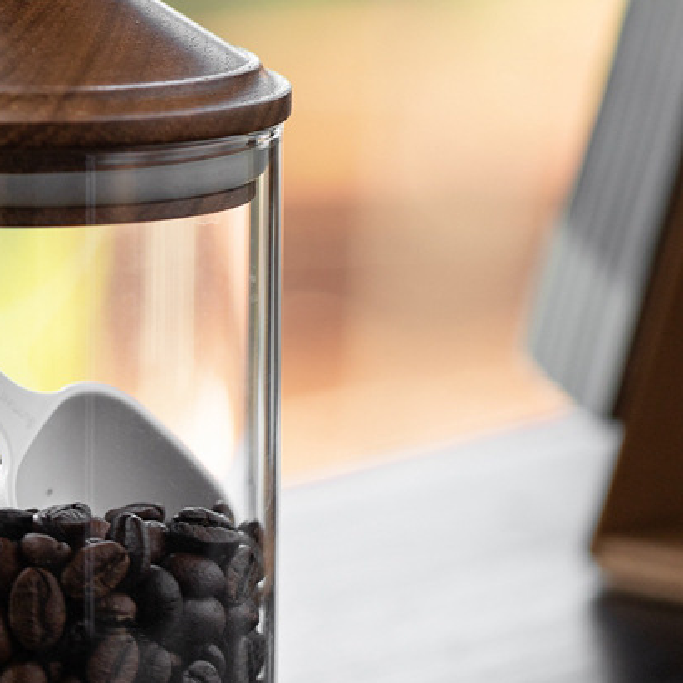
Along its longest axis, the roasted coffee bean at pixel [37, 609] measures 0.5 inches.
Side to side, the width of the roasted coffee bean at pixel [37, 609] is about 0.3 inches.
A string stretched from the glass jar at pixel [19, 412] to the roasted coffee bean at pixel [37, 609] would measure 1.3 inches.
